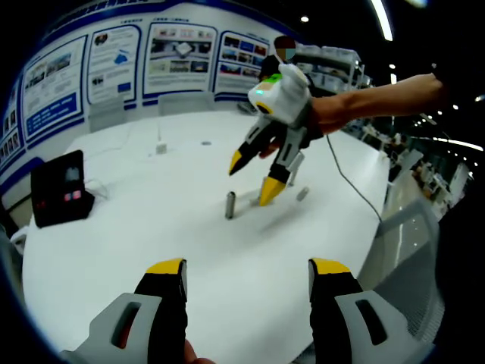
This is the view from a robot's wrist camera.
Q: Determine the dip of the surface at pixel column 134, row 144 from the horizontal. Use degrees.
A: 0
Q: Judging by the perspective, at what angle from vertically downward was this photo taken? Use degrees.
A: 56
